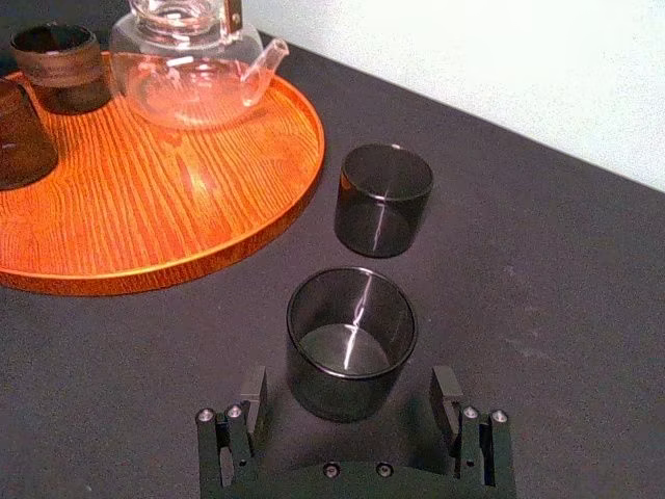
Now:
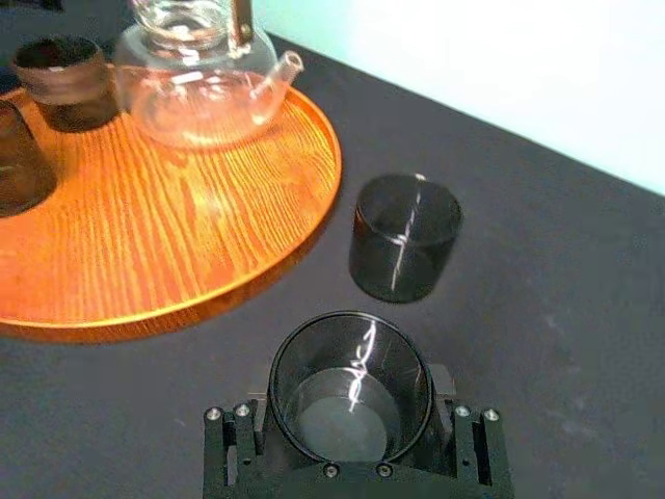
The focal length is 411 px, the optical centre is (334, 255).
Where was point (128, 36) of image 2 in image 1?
[123, 23]
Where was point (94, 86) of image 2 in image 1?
[89, 71]
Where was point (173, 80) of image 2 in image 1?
[167, 63]
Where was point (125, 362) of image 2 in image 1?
[137, 309]
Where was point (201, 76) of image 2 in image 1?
[193, 60]
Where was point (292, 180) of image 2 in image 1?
[279, 156]
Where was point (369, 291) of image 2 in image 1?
[354, 248]
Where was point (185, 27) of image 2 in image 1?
[178, 15]
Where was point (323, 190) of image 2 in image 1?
[308, 165]
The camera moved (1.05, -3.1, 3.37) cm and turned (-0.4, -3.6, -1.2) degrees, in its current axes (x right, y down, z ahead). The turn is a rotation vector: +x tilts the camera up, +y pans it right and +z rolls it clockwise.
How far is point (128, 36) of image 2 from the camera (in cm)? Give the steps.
Match in image 1: (123, 23)
Lens distortion: small
Without the rotation = (123, 23) rotated by (0.4, 3.6, 1.2) degrees = (159, 22)
Parallax in x = 159 - 128 = 31 px
Pixels from centre = 159 - 334 = -175 px
Depth = (focal length · move right - pixels from centre · move ahead) / parallax = (411 · 1.05 - (-175) · 3.37) / 31 = (431.55 - (-589.75)) / 31 = 1021.3 / 31 = 32.9 cm
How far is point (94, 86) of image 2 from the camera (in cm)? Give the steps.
Match in image 1: (89, 71)
Lens distortion: small
Without the rotation = (89, 71) rotated by (0.4, 3.6, 1.2) degrees = (126, 69)
Parallax in x = 126 - 94 = 32 px
Pixels from centre = 126 - 334 = -208 px
Depth = (focal length · move right - pixels from centre · move ahead) / parallax = (411 · 1.05 - (-208) · 3.37) / 32 = (431.55 - (-700.96)) / 32 = 1132.51 / 32 = 35.4 cm
